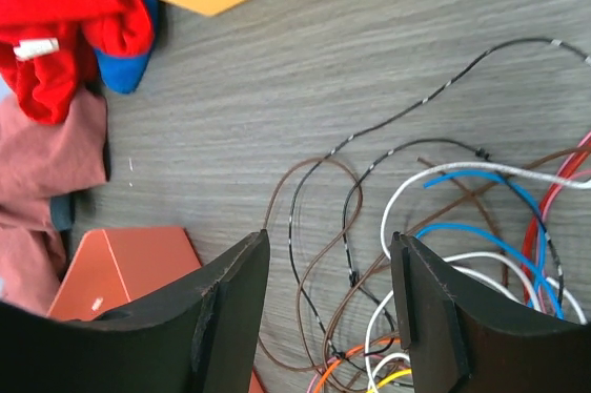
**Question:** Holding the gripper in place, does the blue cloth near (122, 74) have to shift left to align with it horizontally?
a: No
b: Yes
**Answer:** a

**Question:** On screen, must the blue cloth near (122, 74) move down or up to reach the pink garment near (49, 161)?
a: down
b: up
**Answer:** a

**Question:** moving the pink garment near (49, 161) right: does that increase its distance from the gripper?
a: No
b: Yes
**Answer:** a

